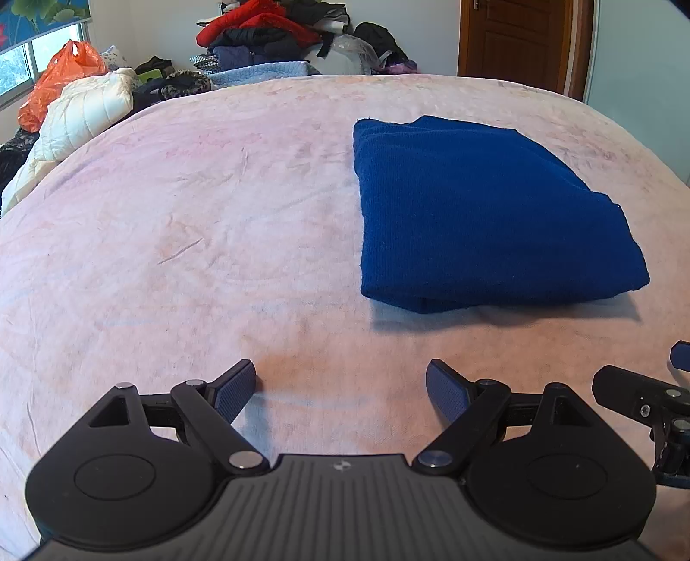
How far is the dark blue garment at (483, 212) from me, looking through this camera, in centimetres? The dark blue garment at (483, 212) sits about 19.0cm away.
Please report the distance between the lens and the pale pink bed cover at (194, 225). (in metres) It's roughly 0.251m from the lens.
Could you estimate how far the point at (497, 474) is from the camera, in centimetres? Somewhere near 5.2cm.
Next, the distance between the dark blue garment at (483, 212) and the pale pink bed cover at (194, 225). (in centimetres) About 22.4cm, straight-line.
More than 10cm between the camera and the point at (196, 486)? nope
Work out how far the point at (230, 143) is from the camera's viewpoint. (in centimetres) About 36.5cm.
